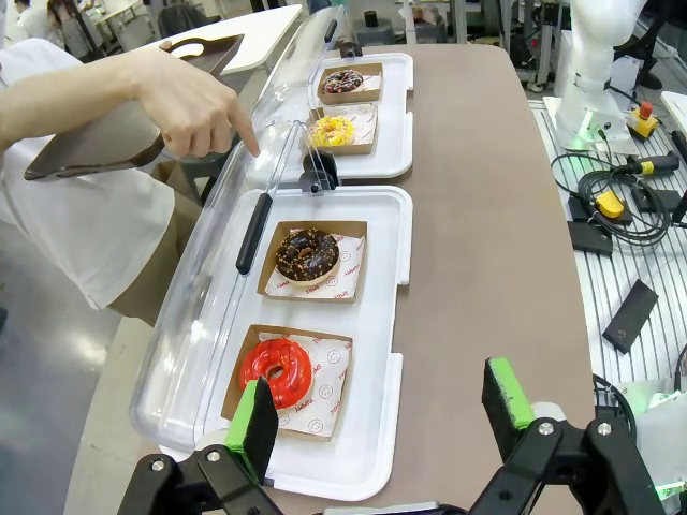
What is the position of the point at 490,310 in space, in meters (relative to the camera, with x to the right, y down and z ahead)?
(0.213, 0.063, 0.512)

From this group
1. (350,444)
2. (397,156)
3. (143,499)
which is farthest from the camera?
(397,156)

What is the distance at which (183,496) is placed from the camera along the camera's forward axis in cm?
8.6

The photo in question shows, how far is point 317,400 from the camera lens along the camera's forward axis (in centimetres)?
43.9

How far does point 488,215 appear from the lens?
61.1 cm

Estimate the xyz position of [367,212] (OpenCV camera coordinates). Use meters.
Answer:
(0.048, -0.082, 0.606)

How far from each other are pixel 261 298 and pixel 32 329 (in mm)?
1689

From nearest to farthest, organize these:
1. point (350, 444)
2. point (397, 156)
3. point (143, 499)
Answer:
point (143, 499)
point (350, 444)
point (397, 156)

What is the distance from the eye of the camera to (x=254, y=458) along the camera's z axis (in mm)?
107

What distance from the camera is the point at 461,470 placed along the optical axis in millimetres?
395

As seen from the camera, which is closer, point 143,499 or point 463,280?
point 143,499

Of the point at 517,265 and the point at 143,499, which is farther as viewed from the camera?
the point at 517,265

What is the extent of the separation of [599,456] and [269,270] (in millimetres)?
511

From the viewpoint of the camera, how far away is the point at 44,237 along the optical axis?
0.466 meters

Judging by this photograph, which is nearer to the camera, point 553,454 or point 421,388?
point 553,454

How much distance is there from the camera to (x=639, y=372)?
54.6 cm

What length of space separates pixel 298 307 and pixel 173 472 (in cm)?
43.9

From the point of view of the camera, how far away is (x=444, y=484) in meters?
0.386

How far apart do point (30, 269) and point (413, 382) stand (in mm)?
2192

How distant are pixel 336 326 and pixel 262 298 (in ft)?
0.370

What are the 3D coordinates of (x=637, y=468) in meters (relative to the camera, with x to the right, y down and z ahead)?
(0.071, 0.048, 0.063)

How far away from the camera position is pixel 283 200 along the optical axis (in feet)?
2.075

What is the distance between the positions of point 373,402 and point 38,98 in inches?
19.63
